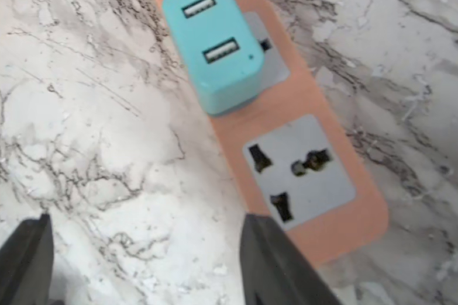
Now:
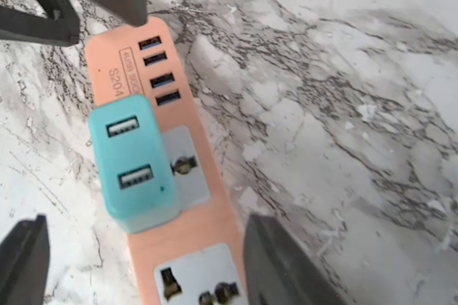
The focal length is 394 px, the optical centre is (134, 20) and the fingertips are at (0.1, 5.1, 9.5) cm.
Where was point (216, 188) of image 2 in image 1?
[294, 65]
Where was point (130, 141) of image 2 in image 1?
[209, 19]
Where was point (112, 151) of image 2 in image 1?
[192, 31]
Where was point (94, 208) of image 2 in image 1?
[168, 108]
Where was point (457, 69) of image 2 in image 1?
out of view
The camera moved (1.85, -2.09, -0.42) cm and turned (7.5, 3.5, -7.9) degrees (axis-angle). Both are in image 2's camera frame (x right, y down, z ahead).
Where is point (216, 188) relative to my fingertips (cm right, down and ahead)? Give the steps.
Same point in image 1: (294, 65)
Lens distortion: small, but non-square pixels can throw off triangulation
Depth by eye: about 17.8 cm
Right of the camera: about 3.7 cm
Down from the camera: about 7.1 cm
Offset = (right, down, depth) - fingertips = (3.7, 7.1, 17.8) - (0.1, 5.1, 9.5) = (3.6, 2.0, 8.3) cm
Between the fingers? no
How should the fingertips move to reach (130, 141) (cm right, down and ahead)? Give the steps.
Same point in image 1: (209, 19)
Lens distortion: small, but non-square pixels can throw off triangulation
Depth by eye: about 14.7 cm
Right of the camera: about -0.2 cm
Down from the camera: about 4.3 cm
Offset = (right, down, depth) - fingertips = (-0.2, 4.3, 14.7) - (0.1, 5.1, 9.5) = (-0.3, -0.8, 5.2) cm
Between the fingers? no
